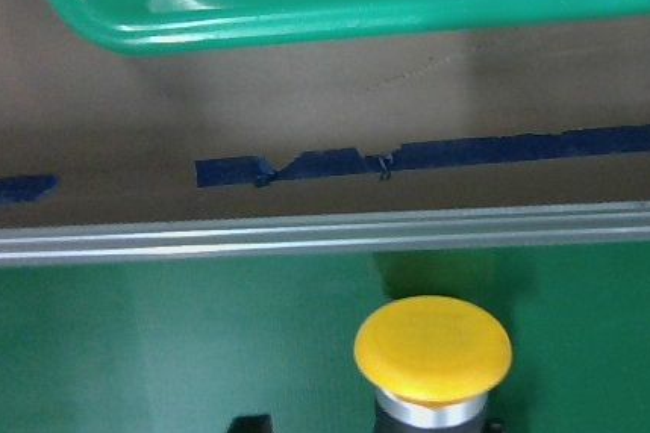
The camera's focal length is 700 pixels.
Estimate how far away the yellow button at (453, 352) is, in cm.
19.3
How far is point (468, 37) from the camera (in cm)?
24.5
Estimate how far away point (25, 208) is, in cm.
26.0
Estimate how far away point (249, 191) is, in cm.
25.9
